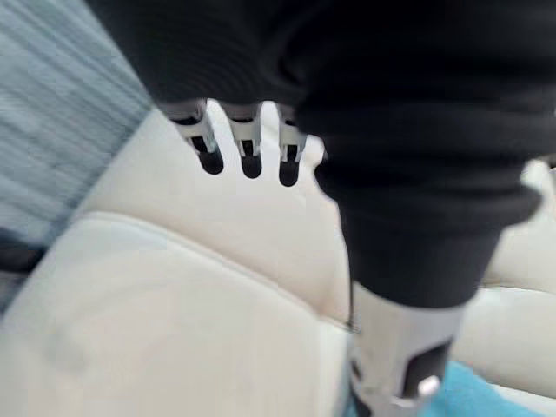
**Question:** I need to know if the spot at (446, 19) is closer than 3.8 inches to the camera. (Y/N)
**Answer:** Y

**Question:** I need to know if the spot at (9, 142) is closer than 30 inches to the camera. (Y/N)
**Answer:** Y

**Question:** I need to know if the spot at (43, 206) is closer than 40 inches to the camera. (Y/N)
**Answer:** Y

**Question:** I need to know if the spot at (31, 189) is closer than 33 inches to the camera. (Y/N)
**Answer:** Y

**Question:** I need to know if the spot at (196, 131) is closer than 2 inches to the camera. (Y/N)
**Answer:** N

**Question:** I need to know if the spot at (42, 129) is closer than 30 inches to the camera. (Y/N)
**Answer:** Y

